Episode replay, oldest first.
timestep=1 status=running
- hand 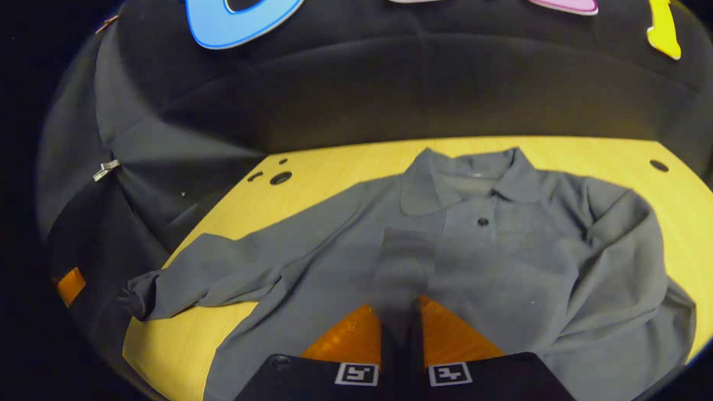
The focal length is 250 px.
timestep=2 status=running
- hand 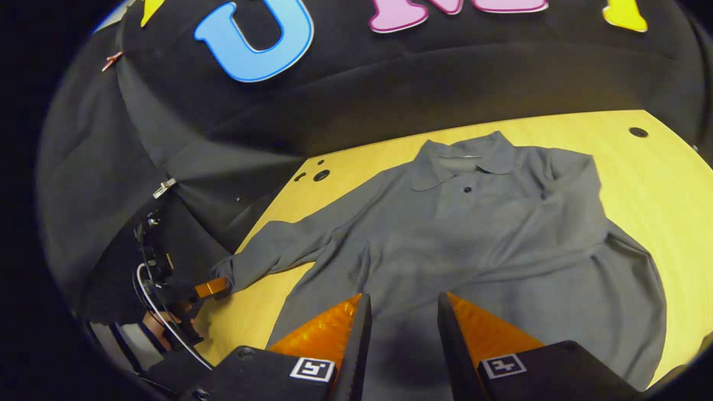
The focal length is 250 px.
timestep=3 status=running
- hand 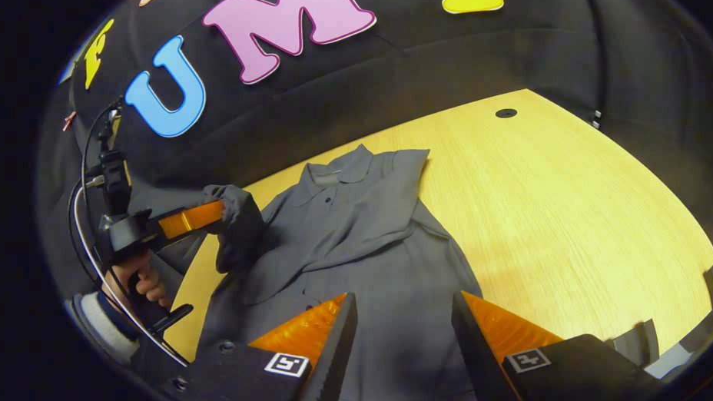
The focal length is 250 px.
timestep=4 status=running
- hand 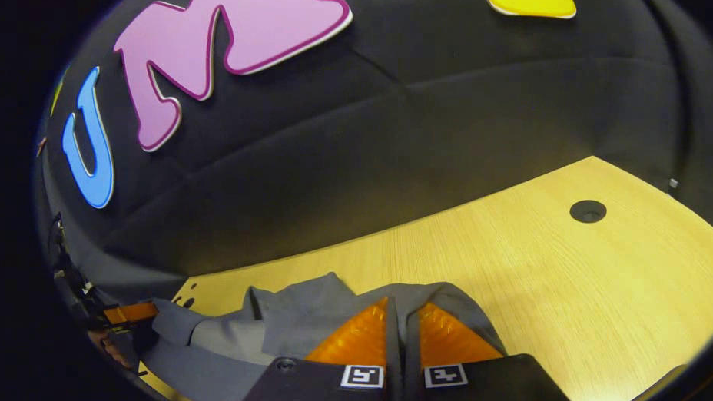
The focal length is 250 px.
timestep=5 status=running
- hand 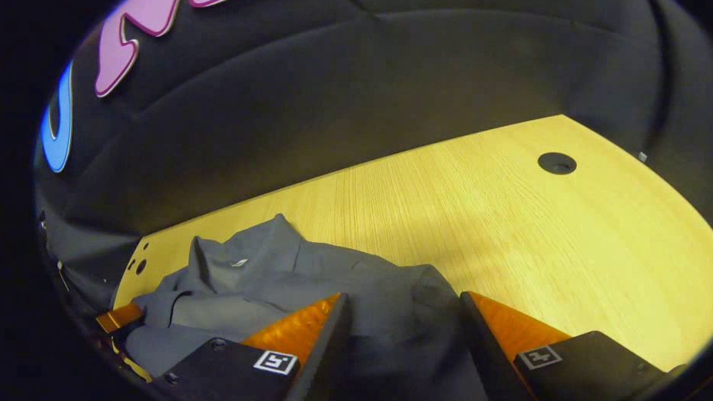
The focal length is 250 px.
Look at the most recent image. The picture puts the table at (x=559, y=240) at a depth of 16.8 centimetres.
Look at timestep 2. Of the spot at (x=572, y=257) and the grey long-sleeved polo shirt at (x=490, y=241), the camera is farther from the grey long-sleeved polo shirt at (x=490, y=241).
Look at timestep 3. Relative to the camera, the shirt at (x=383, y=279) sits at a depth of 31.2 centimetres.
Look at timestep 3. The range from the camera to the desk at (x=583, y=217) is 21.8 centimetres.
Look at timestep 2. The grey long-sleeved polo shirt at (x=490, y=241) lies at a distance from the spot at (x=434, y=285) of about 9.8 centimetres.
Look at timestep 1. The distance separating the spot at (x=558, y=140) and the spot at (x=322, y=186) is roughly 49.8 centimetres.
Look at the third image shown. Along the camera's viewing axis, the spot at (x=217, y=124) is 59.9 centimetres out.
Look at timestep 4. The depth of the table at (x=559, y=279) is 17.8 centimetres.
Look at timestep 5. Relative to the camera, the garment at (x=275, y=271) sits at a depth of 25.1 centimetres.
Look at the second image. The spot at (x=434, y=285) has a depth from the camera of 27.7 centimetres.
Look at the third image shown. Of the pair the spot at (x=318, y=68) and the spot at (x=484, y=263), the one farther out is the spot at (x=318, y=68).
